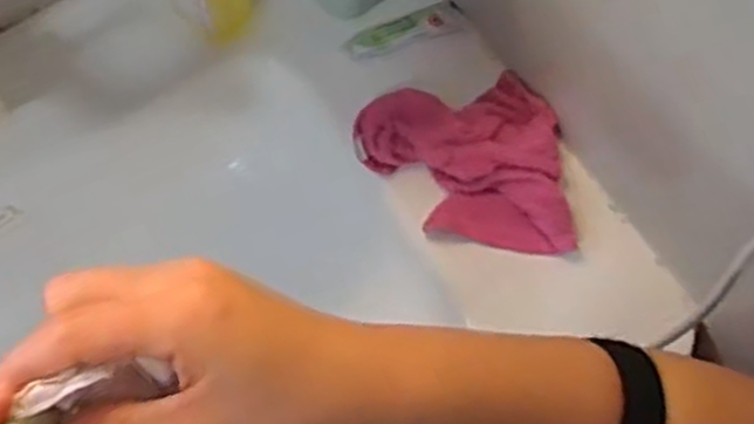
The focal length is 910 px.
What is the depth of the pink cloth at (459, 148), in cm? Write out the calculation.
Edge pixels: (358, 157), (562, 157)
True size ≈ 15.2 cm
Apparent size = 562 − 358 = 204 px
Depth = focal length × true size ÷ apparent size = 910 × 15.2 ÷ 204 = 67.8 cm
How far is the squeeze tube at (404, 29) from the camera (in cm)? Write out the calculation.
Edge pixels: (347, 52), (460, 12)
True size ≈ 9.6 cm
Apparent size = √((460 − 347)² + (52 − 12)²) = 120 px
Depth = focal length × true size ÷ apparent size = 910 × 9.6 ÷ 120 = 72.8 cm
